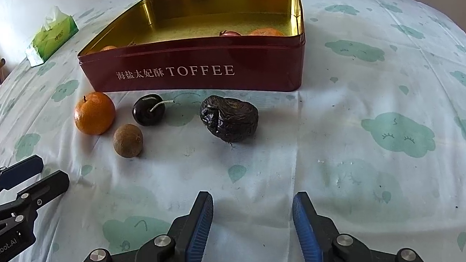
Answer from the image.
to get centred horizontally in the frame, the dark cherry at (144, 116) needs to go right.
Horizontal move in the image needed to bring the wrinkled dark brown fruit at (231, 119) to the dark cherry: left.
